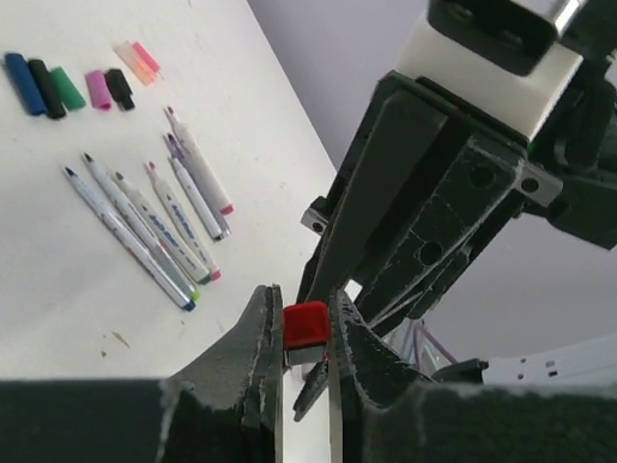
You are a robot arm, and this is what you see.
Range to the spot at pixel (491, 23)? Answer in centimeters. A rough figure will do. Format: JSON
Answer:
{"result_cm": 14}
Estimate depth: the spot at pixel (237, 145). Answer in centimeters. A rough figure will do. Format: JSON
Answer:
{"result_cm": 52}
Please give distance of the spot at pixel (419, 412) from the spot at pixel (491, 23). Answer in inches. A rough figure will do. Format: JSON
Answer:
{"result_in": 5}
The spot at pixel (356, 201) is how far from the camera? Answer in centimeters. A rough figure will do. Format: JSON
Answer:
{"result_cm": 18}
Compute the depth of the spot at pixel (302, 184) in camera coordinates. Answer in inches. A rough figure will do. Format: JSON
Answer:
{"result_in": 24}
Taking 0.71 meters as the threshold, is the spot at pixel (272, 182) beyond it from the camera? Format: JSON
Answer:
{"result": false}
